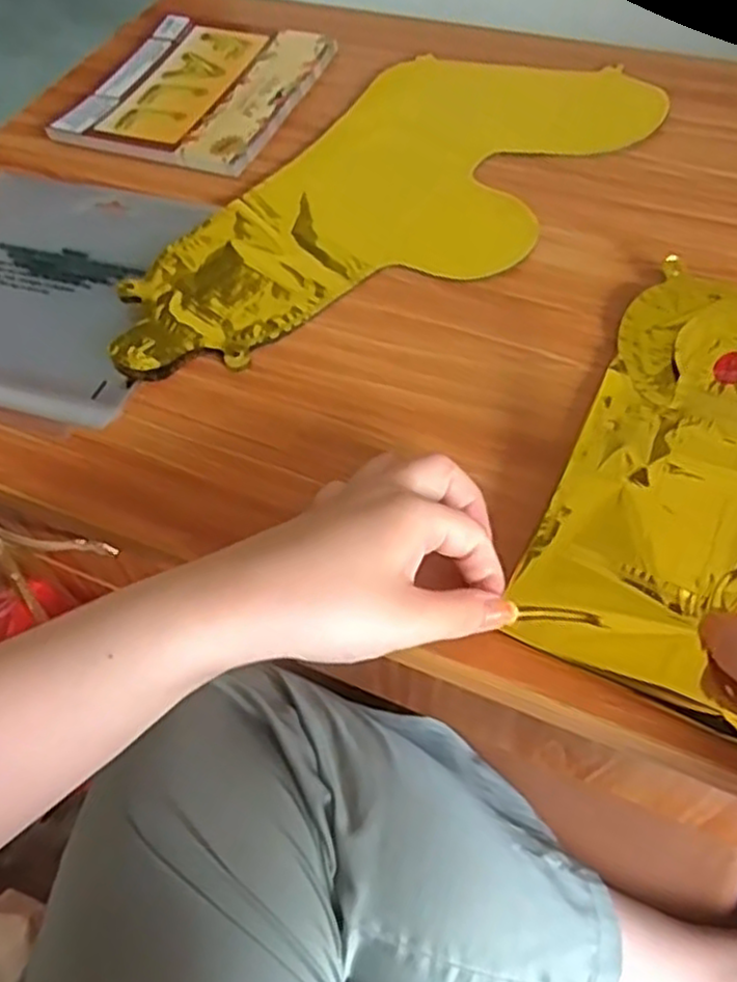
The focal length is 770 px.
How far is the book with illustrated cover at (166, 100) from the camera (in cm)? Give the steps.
Edge pixels: (48, 135), (335, 43)
Physical size ≈ 24.4 cm
Apparent size = √((335 - 48)² + (135 - 43)²) = 301 px
Distance = focal length × physical size / apparent size = 770 × 24.4 / 301 = 62.4 cm
